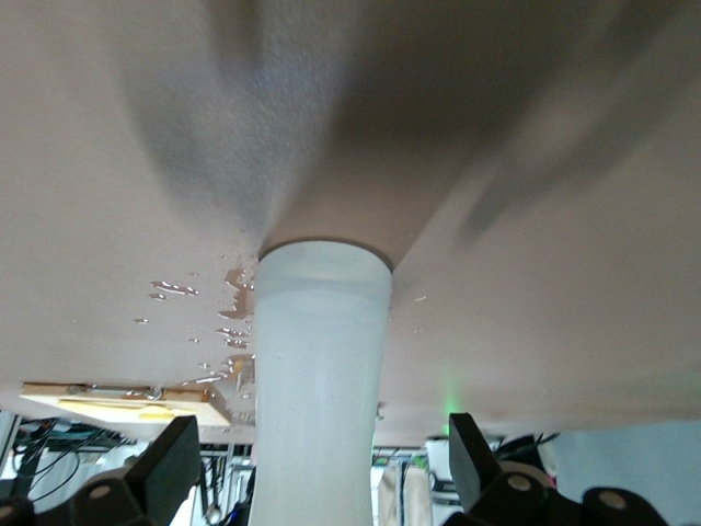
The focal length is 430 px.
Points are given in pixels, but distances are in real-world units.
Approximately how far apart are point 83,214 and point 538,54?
182mm

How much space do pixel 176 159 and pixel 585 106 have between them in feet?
0.44

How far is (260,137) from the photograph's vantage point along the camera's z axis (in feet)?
0.45

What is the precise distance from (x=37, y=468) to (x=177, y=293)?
1.23 metres

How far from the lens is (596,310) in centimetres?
27.8

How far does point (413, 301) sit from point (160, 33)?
0.20 metres

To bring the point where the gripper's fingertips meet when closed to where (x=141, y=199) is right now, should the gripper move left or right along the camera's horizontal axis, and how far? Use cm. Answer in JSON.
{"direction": "left", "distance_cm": 7.5}

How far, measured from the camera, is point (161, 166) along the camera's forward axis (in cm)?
15.1

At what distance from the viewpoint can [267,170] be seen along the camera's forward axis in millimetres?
153

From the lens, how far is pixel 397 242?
0.657 ft

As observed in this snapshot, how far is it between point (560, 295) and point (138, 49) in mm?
245

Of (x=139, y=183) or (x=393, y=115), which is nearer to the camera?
(x=393, y=115)

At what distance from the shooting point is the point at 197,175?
0.16 m

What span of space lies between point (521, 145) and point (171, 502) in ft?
0.51

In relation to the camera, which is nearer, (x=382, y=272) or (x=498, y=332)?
(x=382, y=272)

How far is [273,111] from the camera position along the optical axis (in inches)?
5.02

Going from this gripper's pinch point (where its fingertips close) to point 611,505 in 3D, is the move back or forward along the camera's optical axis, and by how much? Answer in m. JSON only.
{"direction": "back", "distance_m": 0.072}

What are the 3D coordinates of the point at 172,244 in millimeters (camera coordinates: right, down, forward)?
(-88, -10, 206)

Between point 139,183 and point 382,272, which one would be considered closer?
point 139,183

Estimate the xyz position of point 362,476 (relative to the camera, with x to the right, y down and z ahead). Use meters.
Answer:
(0.004, 0.089, 0.178)

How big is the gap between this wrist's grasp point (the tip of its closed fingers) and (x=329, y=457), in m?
0.02

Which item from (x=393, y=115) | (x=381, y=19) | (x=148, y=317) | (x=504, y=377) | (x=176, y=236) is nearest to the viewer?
(x=381, y=19)

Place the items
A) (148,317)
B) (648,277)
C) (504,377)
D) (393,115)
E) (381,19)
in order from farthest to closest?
(504,377)
(148,317)
(648,277)
(393,115)
(381,19)

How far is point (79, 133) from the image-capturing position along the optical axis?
137 millimetres

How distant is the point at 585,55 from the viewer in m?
0.11

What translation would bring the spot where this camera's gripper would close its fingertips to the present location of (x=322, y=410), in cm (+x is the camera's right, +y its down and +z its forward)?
(-0.2, 0.1, 1.2)

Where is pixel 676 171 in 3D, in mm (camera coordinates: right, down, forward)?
(115, -33, 149)
